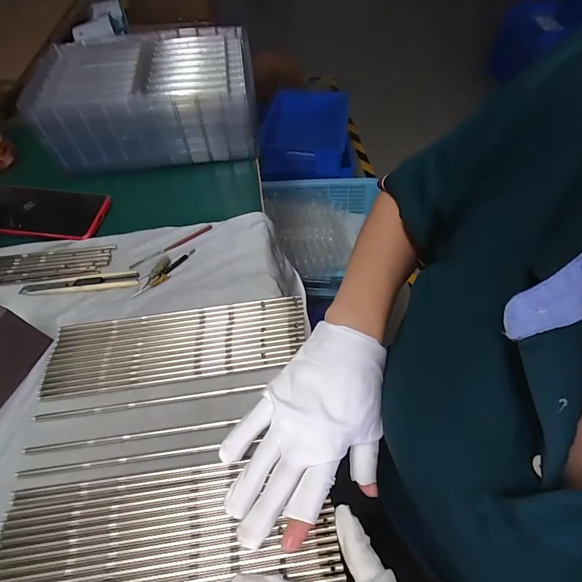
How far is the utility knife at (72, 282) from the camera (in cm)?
39.7
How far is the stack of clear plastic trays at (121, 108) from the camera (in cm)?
50.0
